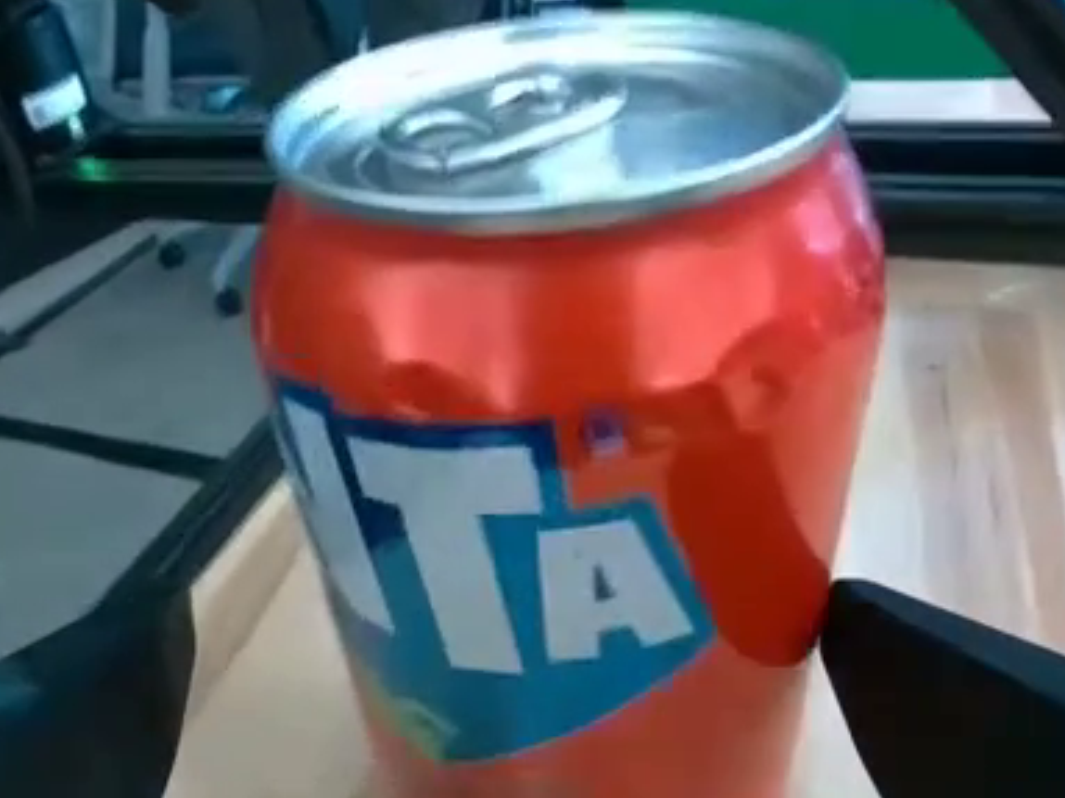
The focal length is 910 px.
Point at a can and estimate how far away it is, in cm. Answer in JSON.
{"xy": [576, 454], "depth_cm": 8.0}
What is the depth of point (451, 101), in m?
0.095
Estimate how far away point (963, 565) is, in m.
0.192
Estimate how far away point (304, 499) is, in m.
0.100
